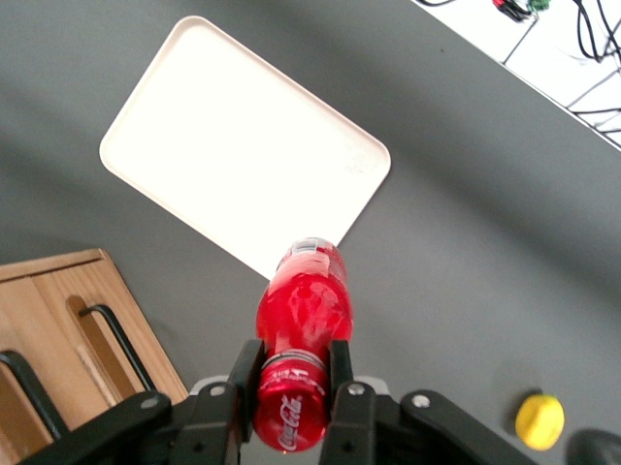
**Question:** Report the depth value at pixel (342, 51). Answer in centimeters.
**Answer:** 55.9 cm

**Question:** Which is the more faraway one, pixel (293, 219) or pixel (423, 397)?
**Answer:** Pixel (293, 219)

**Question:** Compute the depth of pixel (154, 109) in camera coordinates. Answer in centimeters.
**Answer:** 56.3 cm

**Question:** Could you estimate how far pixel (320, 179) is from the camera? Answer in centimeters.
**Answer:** 57.4 cm

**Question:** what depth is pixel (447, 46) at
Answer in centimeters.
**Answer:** 56.0 cm

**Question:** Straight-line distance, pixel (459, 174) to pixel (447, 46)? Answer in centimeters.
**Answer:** 19.3 cm

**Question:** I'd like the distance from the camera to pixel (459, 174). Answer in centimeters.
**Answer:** 57.7 cm

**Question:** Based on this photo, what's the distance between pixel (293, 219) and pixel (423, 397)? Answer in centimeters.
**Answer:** 48.6 cm

